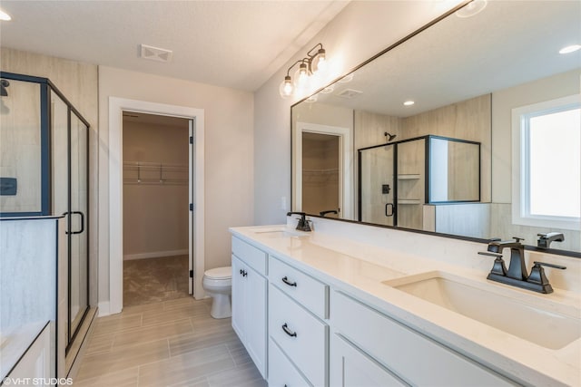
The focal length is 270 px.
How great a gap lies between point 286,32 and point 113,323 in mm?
2874

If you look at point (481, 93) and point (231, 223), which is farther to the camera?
point (231, 223)

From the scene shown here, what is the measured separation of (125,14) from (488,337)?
2509 mm

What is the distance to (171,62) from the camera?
247cm

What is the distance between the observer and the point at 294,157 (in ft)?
7.73

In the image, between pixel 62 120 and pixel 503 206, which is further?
pixel 62 120

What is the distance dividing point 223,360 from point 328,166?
1564 millimetres

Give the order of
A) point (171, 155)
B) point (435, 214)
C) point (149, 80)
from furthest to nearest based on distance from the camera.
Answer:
point (171, 155) → point (149, 80) → point (435, 214)

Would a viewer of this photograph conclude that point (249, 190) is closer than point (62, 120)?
No

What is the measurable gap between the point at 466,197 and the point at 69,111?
2.68 metres

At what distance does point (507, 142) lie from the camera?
0.98 meters

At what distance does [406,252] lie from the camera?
4.41ft

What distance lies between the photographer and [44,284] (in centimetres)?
145

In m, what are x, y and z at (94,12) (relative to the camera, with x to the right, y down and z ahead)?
(-1.31, -1.22, 1.79)

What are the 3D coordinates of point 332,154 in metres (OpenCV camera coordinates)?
(0.30, -0.28, 1.92)

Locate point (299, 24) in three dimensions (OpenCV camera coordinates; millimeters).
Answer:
(62, -1220, 1913)

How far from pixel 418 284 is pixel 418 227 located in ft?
1.23

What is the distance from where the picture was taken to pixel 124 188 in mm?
4391

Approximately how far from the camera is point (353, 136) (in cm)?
172

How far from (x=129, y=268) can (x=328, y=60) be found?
3.97 m

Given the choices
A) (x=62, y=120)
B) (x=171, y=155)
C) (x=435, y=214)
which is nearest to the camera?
(x=435, y=214)

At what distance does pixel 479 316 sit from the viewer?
89 centimetres

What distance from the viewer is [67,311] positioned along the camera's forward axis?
73.6 inches
